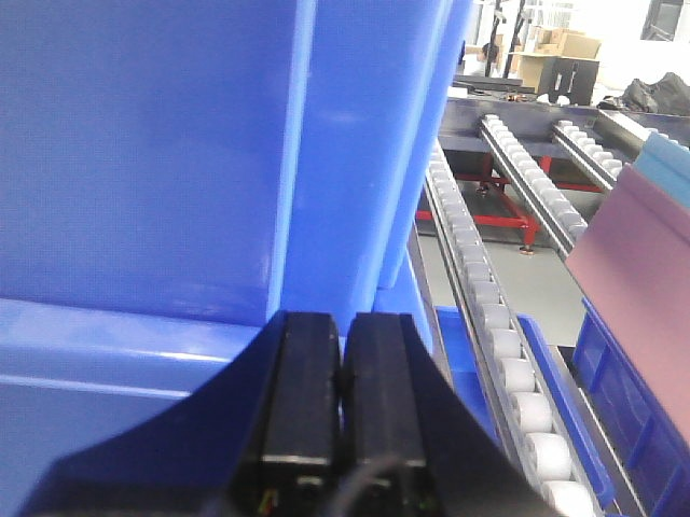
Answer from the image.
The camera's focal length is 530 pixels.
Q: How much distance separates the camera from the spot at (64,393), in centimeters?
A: about 19.3cm
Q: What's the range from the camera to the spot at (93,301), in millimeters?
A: about 205mm
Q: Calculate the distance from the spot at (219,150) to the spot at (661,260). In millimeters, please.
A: about 352mm
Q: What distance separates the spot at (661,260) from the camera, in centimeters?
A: about 38.9cm
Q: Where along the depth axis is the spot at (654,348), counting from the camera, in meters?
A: about 0.406m
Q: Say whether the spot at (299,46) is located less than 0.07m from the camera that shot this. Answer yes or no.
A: no
